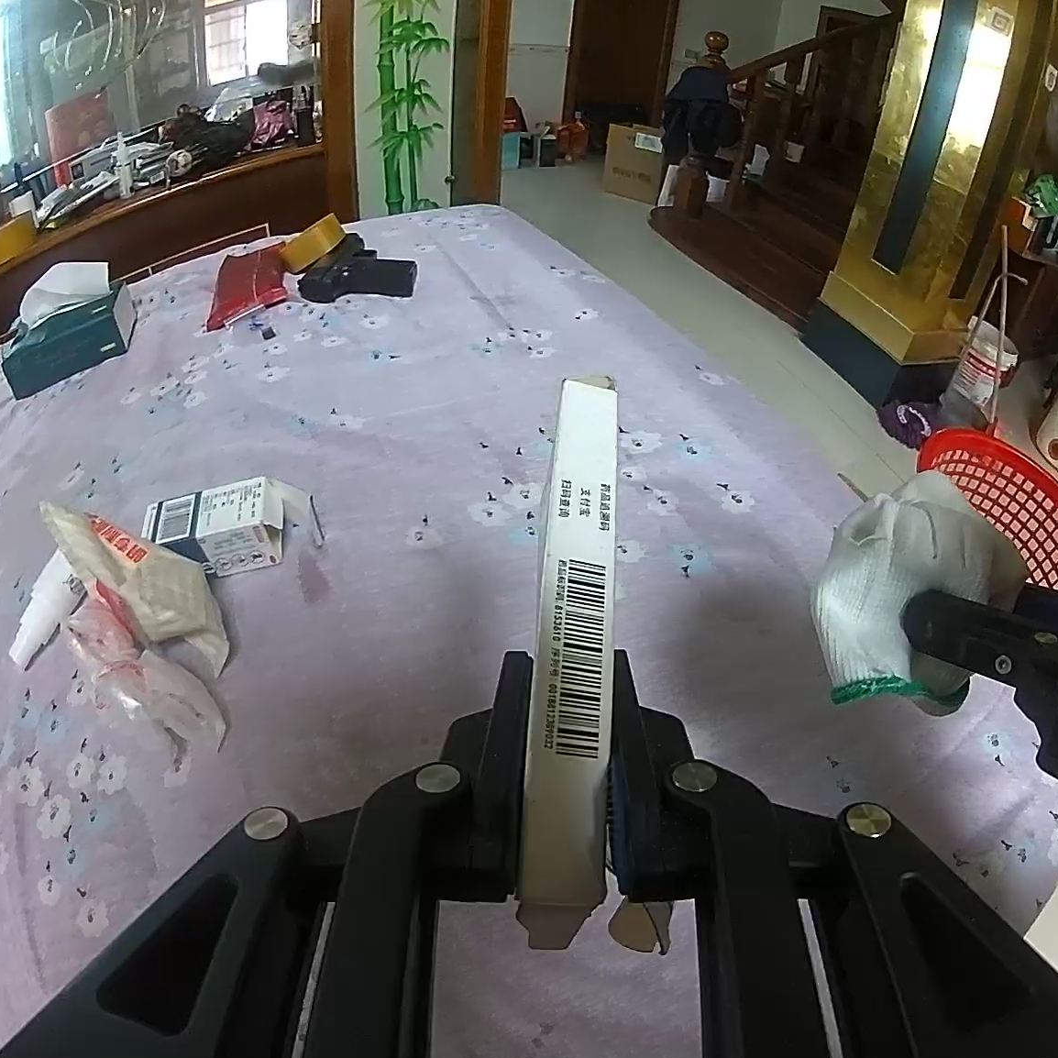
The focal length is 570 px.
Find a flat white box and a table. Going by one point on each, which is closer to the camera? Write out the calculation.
Flat white box: pixel (581, 573), depth: about 10.1 cm
Table: pixel (405, 371), depth: about 39.3 cm
Depths: 10.1 < 39.3
Answer: flat white box
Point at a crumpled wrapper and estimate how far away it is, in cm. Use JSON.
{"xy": [139, 582], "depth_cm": 19.2}
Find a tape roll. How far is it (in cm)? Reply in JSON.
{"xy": [314, 240], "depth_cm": 49.2}
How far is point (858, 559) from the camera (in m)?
0.148
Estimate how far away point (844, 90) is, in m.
2.311
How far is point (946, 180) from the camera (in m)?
1.233
